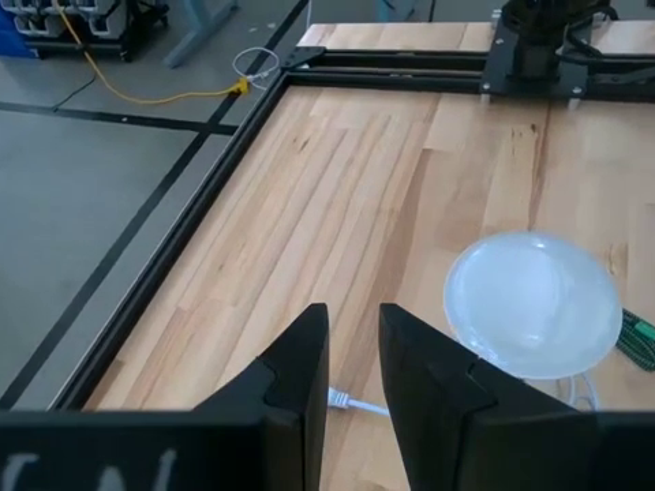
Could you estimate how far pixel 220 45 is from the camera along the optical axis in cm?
267.9

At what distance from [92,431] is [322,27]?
871 millimetres

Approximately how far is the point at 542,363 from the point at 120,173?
7.246 feet

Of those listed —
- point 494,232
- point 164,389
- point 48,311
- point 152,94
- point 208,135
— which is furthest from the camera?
point 152,94

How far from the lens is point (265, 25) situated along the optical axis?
2.722 metres

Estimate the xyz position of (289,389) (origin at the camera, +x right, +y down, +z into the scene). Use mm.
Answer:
(-5, 21, 64)

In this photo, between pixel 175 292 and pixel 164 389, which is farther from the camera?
pixel 175 292

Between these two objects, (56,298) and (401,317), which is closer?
(401,317)

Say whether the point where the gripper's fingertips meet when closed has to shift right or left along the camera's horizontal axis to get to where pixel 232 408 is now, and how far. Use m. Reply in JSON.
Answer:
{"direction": "left", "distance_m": 0.020}

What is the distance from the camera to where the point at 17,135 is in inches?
98.79

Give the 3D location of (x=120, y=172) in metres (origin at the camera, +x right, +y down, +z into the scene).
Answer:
(-1.001, -0.353, 2.108)

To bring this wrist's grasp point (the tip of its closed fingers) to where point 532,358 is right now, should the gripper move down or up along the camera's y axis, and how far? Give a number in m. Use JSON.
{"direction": "down", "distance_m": 0.040}

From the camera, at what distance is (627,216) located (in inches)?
18.26

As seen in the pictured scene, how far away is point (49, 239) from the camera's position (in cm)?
191.5

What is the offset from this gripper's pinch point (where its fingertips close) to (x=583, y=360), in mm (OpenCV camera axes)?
(127, 40, 123)

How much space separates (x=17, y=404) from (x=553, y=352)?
1.748m

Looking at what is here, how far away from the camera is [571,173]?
511 mm

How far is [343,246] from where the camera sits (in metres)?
0.513

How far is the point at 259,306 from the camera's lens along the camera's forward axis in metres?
0.485

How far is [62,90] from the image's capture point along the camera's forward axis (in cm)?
274.2

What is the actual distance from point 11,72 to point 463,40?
3495 millimetres

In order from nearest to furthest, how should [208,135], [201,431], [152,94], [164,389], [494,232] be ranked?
[201,431] → [164,389] → [494,232] → [208,135] → [152,94]

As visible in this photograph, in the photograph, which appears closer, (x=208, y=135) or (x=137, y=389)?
(x=137, y=389)

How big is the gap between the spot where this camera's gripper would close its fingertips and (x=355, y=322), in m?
0.346

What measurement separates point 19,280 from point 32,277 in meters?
0.056

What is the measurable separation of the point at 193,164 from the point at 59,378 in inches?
41.18

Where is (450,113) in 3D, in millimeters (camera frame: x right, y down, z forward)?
(169, -180, 609)
